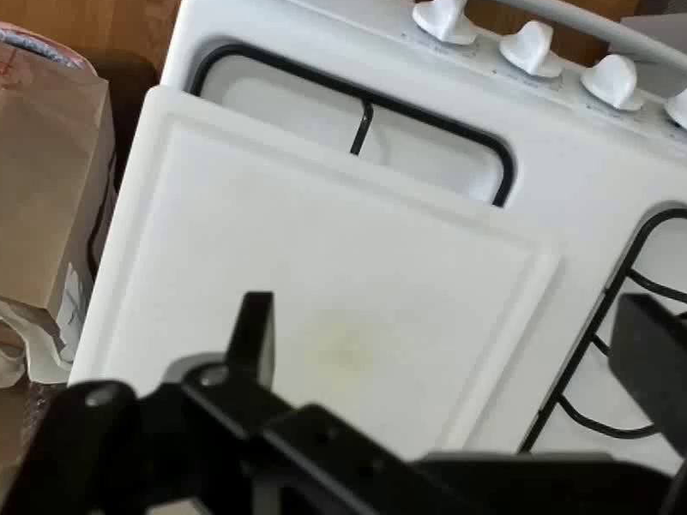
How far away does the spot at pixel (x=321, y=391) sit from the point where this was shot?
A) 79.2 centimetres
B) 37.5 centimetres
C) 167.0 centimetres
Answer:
B
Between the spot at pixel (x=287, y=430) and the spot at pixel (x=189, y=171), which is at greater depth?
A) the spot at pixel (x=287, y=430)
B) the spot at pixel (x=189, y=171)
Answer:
B
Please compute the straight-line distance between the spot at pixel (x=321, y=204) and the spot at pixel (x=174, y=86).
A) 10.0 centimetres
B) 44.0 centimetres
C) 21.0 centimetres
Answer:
A
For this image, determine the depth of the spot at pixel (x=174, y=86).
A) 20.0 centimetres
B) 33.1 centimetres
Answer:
B
